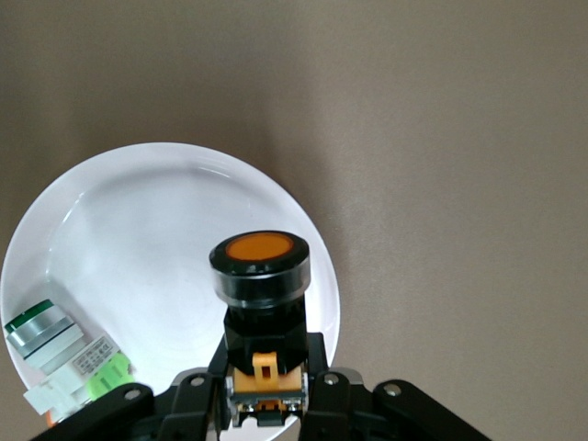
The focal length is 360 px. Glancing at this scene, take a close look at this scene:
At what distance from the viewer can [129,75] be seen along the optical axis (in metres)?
0.194

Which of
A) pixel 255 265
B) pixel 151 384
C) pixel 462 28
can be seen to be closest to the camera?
pixel 255 265

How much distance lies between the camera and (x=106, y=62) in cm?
19.3

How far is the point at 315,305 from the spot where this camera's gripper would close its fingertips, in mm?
49

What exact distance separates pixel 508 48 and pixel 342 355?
0.200 m

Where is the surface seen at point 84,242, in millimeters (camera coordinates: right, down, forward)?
(-122, 12, 202)

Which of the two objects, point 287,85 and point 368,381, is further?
point 368,381

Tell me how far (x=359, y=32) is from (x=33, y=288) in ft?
0.755

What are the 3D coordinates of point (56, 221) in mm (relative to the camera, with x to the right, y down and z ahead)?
(-133, 0, 195)

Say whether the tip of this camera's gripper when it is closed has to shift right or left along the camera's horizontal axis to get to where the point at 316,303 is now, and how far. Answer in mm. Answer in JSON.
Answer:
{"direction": "right", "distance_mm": 23}

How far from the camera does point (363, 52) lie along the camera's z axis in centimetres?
19.5

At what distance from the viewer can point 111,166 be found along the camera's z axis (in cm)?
18.8

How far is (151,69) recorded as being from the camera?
0.194m

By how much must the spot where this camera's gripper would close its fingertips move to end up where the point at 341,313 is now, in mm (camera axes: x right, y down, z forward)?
(38, -5, 50)

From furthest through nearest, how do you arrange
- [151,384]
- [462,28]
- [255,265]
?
[151,384], [462,28], [255,265]

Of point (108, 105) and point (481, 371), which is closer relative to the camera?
point (108, 105)

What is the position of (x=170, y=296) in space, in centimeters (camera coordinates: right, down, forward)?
(-7.4, 4.4, 20.8)

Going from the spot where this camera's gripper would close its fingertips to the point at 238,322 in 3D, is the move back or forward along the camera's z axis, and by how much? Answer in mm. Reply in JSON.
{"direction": "back", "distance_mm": 41}

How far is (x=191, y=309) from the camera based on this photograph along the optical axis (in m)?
0.209

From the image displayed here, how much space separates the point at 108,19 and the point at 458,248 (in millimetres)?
234

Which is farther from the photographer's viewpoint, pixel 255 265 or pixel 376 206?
pixel 376 206

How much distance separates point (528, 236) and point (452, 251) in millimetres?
46

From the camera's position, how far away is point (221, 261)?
4.61 inches

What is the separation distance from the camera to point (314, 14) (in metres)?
0.192

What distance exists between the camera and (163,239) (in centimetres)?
20.3

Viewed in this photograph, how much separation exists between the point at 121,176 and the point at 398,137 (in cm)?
15.5

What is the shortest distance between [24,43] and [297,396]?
0.741 feet
